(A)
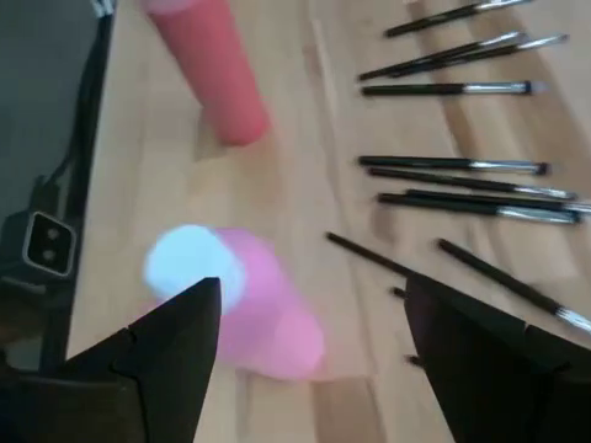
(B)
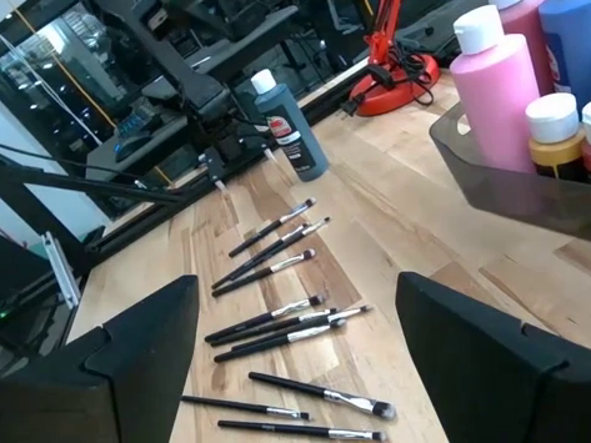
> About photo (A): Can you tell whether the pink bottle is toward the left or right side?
left
